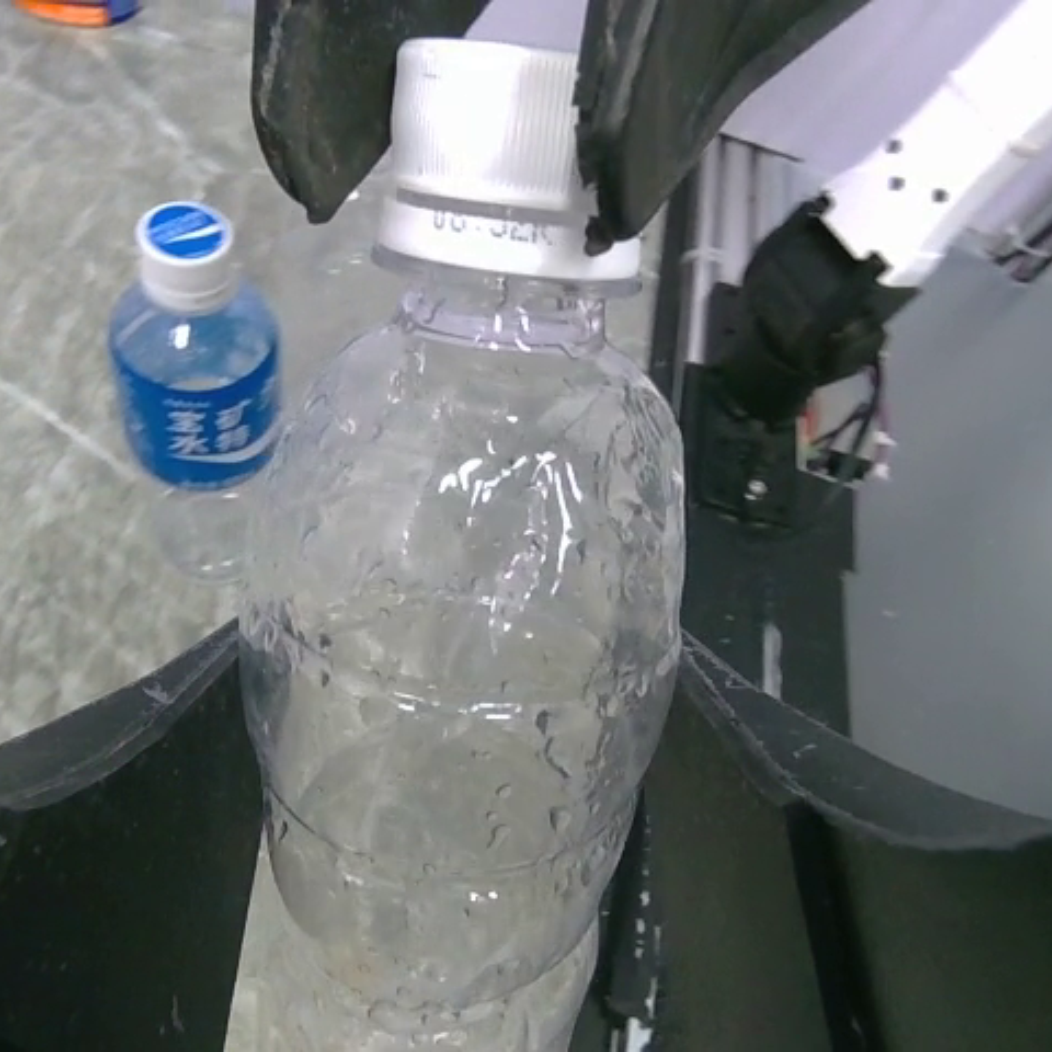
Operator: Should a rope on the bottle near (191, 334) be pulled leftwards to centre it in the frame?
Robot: no
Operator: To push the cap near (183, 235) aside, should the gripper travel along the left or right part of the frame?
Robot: left
